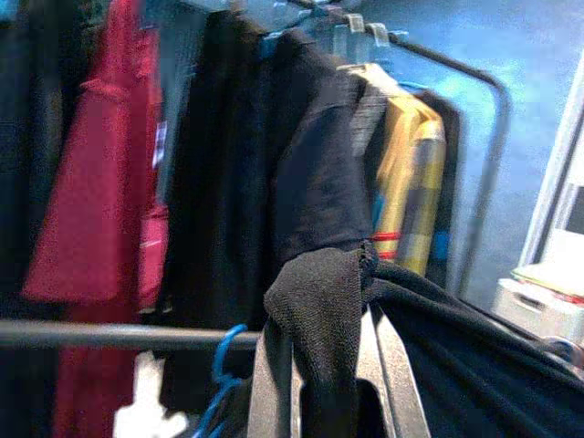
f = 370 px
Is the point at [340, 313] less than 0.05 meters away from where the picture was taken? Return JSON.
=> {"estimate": false}
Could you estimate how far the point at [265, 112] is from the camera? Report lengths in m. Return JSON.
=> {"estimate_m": 0.506}
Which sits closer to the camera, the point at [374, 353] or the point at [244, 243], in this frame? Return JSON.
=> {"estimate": "point at [374, 353]"}
